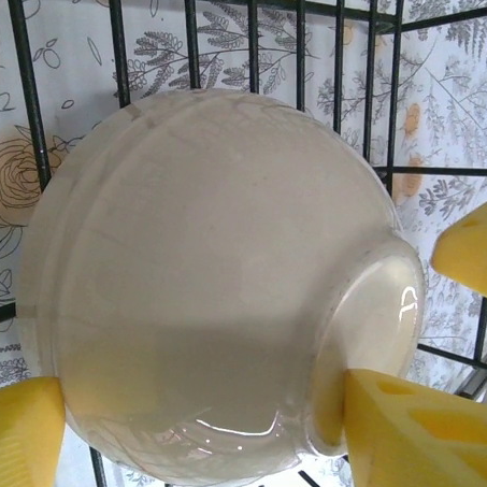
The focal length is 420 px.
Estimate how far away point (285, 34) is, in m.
0.183
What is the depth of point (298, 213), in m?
0.087
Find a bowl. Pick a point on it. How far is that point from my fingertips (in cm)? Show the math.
Where the fingertips would meet: at (197, 393), depth ≈ 9.4 cm
Bowl: at (218, 261), depth ≈ 8.1 cm
Ahead = object depth - fingertip depth = 8.1 - 9.4 = -1.3 cm
Right of the fingertips ≈ 0.4 cm
Down from the fingertips ≈ -3.0 cm
Distance = √(ahead² + right² + down²) = √((-1.3)² + 0.4² + (-3.0)²) = 3.3 cm
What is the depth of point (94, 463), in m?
0.161
